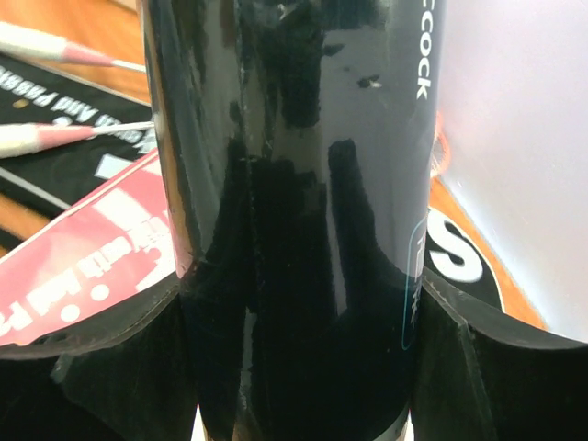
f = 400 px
Query: How much distance separates the camera from the point at x=428, y=313 in centimeters? A rough figure will do.
Result: Around 11 centimetres.
Query: Is the point at x=312, y=50 less than 13 centimetres from the camera? Return a boolean.
Result: True
Query: what is distance between the point at x=320, y=368 and the point at x=568, y=51
(in centimeters) A rough figure will do.
Result: Around 53 centimetres.
Query: closer to camera: the point at x=363, y=205 or the point at x=568, y=51?
Result: The point at x=363, y=205.
Query: how far the point at x=54, y=288 from the point at x=363, y=205
(in centimeters) A rough figure will do.
Result: Around 30 centimetres.
Query: Distance of the point at x=54, y=288 from the lens in centimeters? A rough figure will do.
Result: Around 30 centimetres.
